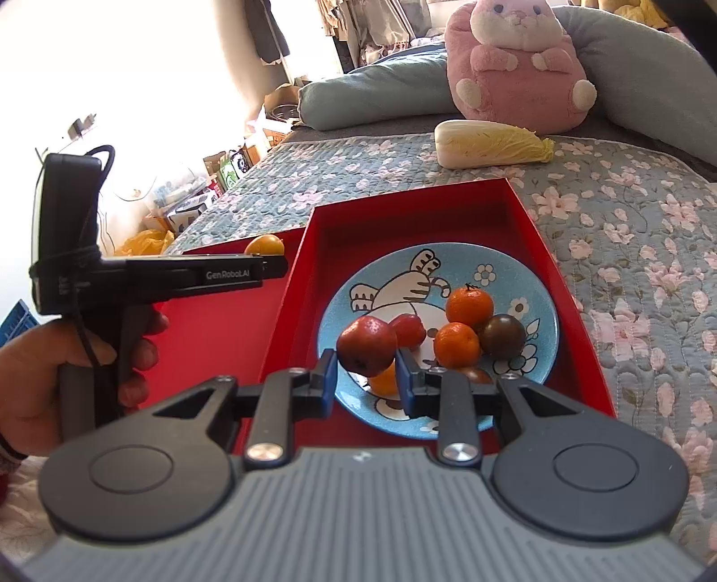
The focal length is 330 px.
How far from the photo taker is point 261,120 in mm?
1794

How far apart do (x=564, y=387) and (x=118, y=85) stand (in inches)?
70.44

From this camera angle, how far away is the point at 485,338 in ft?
0.791

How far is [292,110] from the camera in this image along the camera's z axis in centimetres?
199.2

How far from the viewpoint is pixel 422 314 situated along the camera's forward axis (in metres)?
0.309

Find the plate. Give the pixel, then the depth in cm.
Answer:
(533,358), 22.9 cm

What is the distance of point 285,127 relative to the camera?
1.851 meters

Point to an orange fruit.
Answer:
(385, 381)

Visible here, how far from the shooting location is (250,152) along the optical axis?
164.7cm

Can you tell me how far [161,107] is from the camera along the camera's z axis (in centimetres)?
128.0

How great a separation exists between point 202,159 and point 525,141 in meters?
1.316

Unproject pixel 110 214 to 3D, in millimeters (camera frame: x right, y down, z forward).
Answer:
(-1107, -264, 1120)

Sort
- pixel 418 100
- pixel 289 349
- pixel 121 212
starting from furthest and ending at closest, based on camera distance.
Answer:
pixel 121 212, pixel 418 100, pixel 289 349

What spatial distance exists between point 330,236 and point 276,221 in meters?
0.161

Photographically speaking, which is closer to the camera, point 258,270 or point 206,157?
point 258,270

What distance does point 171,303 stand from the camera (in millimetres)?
424

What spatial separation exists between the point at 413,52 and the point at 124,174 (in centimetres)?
128.0

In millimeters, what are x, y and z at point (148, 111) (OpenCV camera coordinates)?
(-1042, -793, 1213)

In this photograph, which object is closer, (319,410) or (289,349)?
(319,410)
